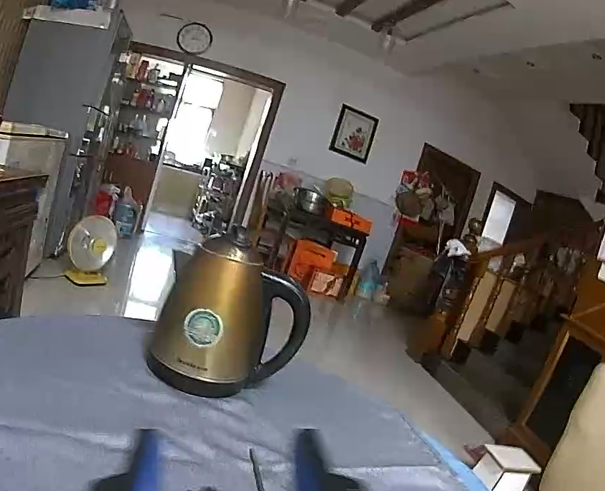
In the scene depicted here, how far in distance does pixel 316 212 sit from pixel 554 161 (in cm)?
376.5

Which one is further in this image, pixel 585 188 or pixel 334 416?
pixel 585 188

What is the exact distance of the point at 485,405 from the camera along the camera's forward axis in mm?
2514

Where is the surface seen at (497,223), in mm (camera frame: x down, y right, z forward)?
(-409, 2758, 5804)

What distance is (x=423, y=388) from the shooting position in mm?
2793

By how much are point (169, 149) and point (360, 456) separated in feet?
15.323

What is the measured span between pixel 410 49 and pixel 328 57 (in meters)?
0.954

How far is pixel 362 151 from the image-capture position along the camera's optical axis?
502.3 centimetres

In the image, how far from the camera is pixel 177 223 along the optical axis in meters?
4.860

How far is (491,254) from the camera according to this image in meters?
3.201

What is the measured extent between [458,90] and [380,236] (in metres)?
2.178

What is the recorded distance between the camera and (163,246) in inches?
159.79

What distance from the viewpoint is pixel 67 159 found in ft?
8.393

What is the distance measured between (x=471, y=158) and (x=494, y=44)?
2235 millimetres

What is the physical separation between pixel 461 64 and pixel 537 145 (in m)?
1.877

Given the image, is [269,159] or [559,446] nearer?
[559,446]

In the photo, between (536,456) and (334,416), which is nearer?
(334,416)

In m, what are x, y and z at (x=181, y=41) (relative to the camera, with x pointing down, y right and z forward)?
(-2.248, -1.173, 4.279)

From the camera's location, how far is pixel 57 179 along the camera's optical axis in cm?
247.0

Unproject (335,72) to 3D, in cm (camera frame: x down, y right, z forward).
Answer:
(-198.2, 43.3, 475.5)

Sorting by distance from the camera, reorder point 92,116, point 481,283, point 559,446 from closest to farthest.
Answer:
point 559,446
point 92,116
point 481,283

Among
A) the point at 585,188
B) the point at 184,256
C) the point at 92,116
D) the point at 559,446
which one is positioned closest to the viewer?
the point at 184,256

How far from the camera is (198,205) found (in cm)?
494.4
